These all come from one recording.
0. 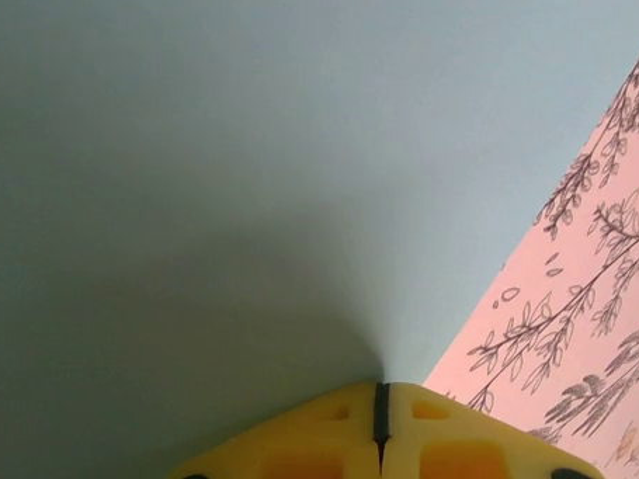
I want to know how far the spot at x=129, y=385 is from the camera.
Approximately 67 mm

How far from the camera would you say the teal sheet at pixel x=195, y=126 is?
Approximately 57 mm

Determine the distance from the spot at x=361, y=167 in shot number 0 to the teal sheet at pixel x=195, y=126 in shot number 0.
Approximately 23 mm

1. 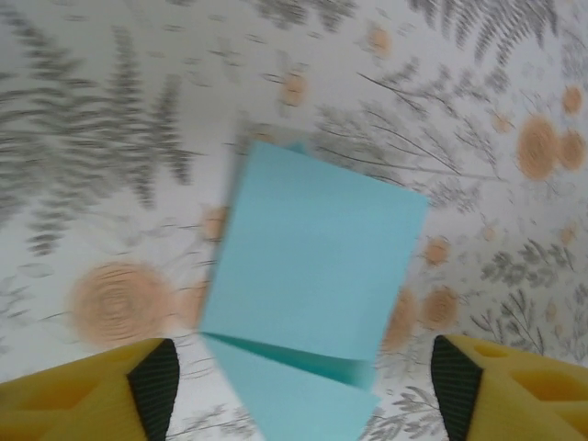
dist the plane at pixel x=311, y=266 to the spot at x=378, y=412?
Approximately 113 mm

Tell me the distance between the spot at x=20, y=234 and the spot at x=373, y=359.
Approximately 173 mm

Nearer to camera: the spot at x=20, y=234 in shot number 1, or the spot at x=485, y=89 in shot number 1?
The spot at x=20, y=234 in shot number 1

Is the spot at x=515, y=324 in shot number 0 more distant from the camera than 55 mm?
Yes

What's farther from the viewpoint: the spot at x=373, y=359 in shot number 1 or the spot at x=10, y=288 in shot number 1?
The spot at x=373, y=359 in shot number 1

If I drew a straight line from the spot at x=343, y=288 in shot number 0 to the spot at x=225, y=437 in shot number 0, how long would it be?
Approximately 26 mm

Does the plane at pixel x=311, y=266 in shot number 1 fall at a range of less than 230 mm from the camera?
Yes

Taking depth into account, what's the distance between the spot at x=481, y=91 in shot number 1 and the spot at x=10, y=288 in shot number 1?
Approximately 281 mm

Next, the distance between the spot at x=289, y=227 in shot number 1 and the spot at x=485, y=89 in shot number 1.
Approximately 172 mm

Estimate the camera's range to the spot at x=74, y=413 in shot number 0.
Approximately 65 mm

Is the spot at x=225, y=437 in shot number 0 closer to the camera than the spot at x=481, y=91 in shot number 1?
Yes

